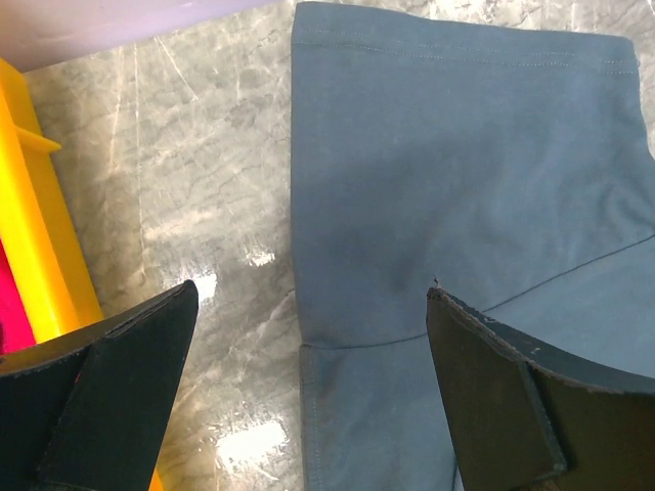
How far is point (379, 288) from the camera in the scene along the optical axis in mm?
226

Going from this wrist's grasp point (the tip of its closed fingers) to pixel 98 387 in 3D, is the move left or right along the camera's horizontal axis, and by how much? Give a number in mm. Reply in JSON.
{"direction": "left", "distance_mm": 44}

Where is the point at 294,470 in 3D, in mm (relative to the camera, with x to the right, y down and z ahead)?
(-18, 124, 222)

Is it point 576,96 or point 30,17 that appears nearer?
point 30,17

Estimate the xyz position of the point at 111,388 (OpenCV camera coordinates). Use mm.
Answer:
(-50, 32, 92)

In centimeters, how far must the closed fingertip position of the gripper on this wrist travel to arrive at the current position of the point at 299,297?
7.4

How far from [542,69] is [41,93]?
0.28 m

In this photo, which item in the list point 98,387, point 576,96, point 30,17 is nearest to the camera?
point 98,387

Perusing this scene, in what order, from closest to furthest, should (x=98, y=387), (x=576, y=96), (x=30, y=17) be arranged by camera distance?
1. (x=98, y=387)
2. (x=30, y=17)
3. (x=576, y=96)

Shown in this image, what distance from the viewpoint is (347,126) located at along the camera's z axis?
0.22m

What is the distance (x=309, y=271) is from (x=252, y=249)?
0.03 meters

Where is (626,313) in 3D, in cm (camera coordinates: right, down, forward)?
(18.3, 4.0, 24.1)

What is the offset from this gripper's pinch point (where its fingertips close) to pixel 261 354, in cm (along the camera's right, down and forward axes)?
(-3.0, 4.1, 7.1)

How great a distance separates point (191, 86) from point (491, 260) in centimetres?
19.5

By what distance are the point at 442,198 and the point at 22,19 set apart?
235mm

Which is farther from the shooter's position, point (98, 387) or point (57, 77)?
point (57, 77)

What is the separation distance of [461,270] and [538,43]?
142mm

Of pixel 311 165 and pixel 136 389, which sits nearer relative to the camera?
pixel 136 389

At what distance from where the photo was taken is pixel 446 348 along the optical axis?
125mm

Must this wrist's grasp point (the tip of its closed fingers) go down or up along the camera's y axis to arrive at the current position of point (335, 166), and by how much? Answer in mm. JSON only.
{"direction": "up", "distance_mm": 63}

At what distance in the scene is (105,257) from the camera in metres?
0.21

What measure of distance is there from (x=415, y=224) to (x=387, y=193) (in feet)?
0.08

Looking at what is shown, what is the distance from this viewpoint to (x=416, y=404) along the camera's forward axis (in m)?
0.23

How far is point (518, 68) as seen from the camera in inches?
9.17

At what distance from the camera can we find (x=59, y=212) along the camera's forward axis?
0.643 ft

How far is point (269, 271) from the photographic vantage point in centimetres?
22.1

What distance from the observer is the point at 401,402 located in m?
0.23
